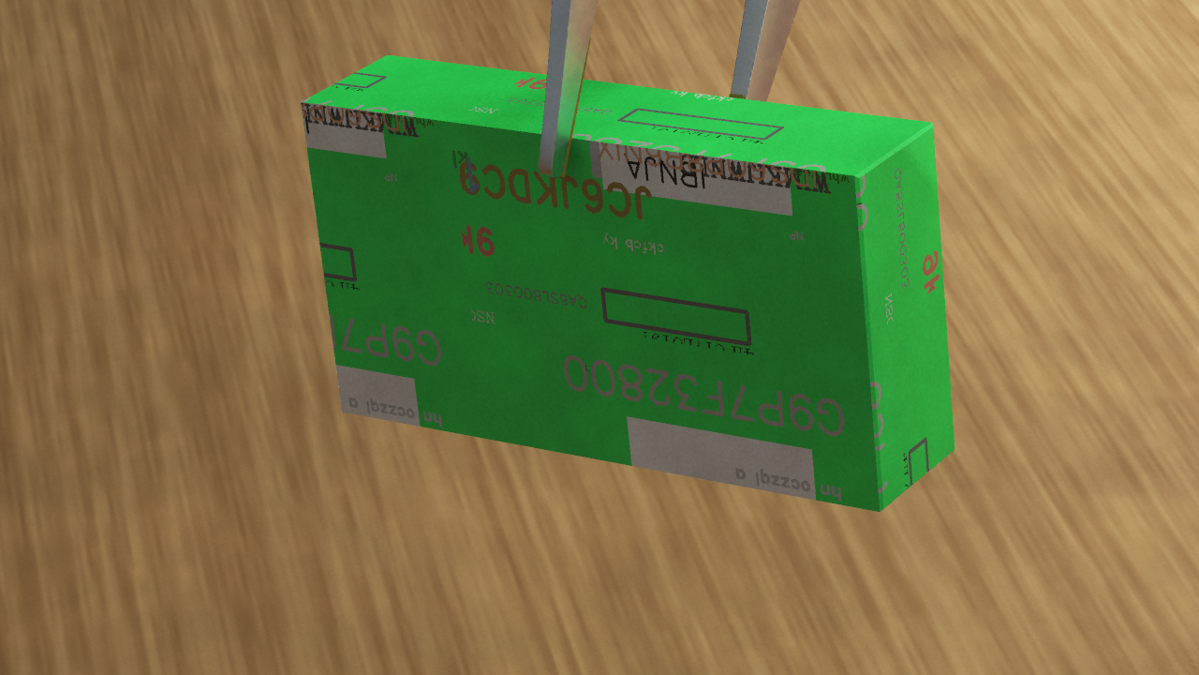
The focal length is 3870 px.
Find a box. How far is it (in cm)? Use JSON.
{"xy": [638, 277], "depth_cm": 98.8}
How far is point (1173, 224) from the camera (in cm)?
145.4
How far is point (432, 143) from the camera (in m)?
1.009
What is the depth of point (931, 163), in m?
0.969
